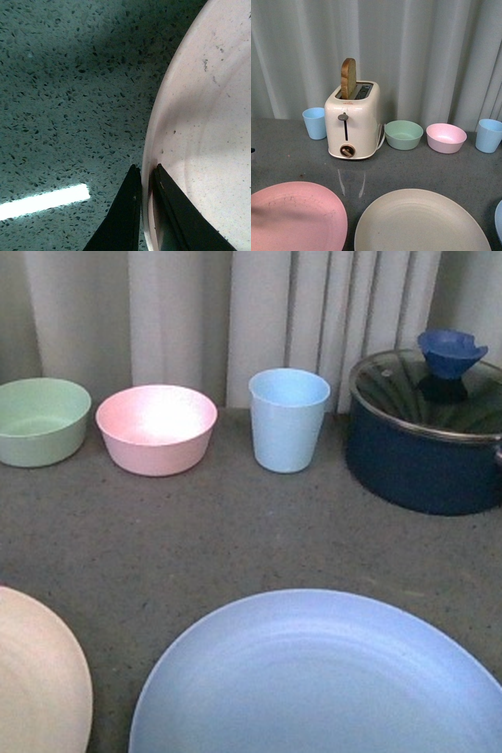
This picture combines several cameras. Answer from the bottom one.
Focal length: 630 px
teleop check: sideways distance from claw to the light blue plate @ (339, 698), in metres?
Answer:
right 0.08 m
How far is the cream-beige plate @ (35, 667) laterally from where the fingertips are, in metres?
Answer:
left 0.11 m
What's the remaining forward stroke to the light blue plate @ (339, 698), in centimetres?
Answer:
approx. 17 cm
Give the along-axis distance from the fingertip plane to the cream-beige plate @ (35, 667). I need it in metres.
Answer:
approx. 0.18 m
